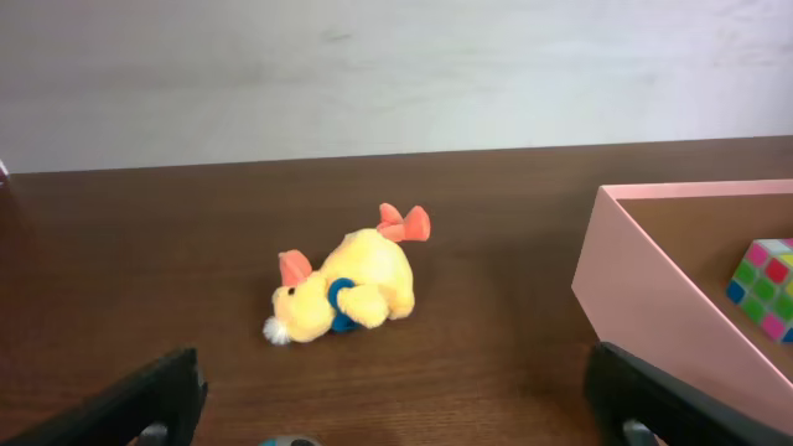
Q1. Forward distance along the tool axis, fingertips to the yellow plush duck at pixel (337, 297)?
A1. The yellow plush duck at pixel (337, 297) is 6.8 inches ahead.

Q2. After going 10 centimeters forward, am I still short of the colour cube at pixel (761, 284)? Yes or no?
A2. yes

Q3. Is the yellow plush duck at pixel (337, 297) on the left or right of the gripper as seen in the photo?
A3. Confirmed: left.

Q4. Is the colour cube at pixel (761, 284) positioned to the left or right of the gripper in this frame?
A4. The colour cube at pixel (761, 284)? right.

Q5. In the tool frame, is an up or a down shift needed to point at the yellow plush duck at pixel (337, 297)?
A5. In the end effector's frame, the vertical direction toward the yellow plush duck at pixel (337, 297) is down.

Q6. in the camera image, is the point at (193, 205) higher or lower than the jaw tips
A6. In the camera image, the point at (193, 205) appears higher than the jaw tips.

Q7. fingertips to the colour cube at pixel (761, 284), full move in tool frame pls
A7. In the gripper frame, the offset from the fingertips to the colour cube at pixel (761, 284) is 11.2 inches right, 4.2 inches down and 7.4 inches forward.

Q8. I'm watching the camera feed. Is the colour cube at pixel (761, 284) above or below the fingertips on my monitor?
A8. The colour cube at pixel (761, 284) appears above the fingertips in the frame.

